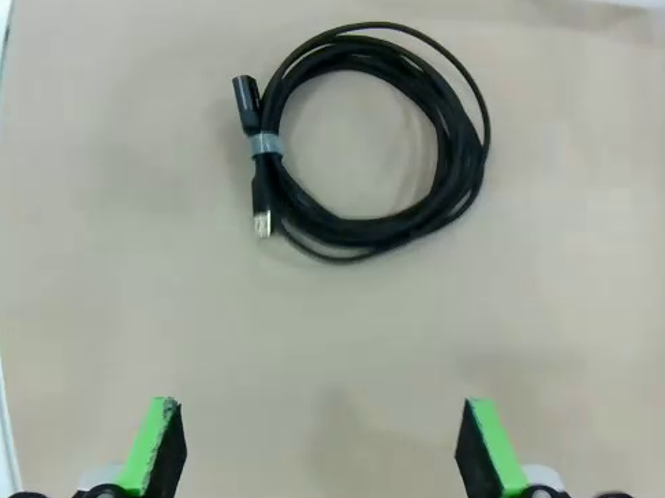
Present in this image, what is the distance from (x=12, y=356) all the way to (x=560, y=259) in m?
0.356

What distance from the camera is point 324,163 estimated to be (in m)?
0.289

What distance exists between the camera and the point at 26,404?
10.16 inches

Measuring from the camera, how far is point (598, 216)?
0.301m

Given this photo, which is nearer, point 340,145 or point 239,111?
point 239,111

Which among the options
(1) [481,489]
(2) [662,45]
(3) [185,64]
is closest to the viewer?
(1) [481,489]

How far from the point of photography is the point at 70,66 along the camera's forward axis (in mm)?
283

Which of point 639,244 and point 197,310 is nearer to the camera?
point 197,310

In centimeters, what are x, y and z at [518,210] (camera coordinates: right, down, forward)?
(11.7, -2.5, 29.6)

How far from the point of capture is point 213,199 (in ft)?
0.924

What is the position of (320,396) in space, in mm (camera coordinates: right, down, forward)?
(-7, 84, 275)

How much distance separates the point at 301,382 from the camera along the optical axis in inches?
10.81

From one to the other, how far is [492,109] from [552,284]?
11.8 centimetres

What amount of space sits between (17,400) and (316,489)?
19.8 cm

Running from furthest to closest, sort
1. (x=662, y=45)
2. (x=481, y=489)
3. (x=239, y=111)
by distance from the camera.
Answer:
1. (x=662, y=45)
2. (x=239, y=111)
3. (x=481, y=489)

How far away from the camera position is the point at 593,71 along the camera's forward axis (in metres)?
0.312

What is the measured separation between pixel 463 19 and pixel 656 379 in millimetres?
286

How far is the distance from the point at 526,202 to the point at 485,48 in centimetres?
10.8

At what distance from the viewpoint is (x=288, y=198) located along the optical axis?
0.878 feet

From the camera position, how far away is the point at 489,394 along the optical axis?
28.2 cm

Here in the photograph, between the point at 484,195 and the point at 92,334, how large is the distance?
253mm

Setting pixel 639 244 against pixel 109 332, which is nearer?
pixel 109 332

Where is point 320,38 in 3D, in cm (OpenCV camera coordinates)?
(-0.6, -12.8, 28.1)
